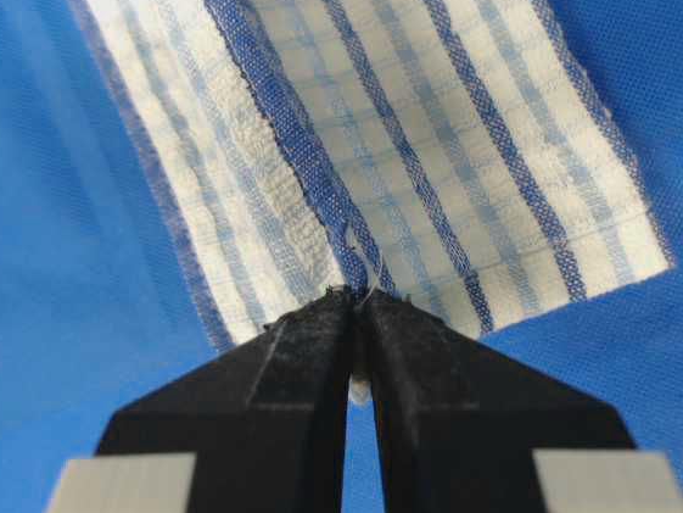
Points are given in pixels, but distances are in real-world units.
Prompt: Measure pixel <57, 251> to pixel <625, 366>, straight line. Answer in a sentence.
Response: The distance is about 18.6 cm.

Prompt: How far does the camera sit from pixel <524, 187>? Tell me briefly.
Response: 23.1 cm, roughly.

Prompt: Which of these is closer to the viewer: pixel <35, 132> or pixel <392, 223>? Answer in a sentence.
Response: It's pixel <392, 223>.

Prompt: the depth at pixel <364, 430>? Tell me briefly.
Response: Depth: 25.2 cm.

Prompt: Pixel <639, 383> closer than 30 cm to the lens? Reply YES or NO.
Response: YES

Prompt: dist pixel <524, 187> to pixel <639, 383>? Answer in a sentence.
Response: My estimate is 6.7 cm.

Prompt: Work out how far pixel <392, 223> is from pixel <364, 430>. Tell me briefly.
Response: 7.0 cm

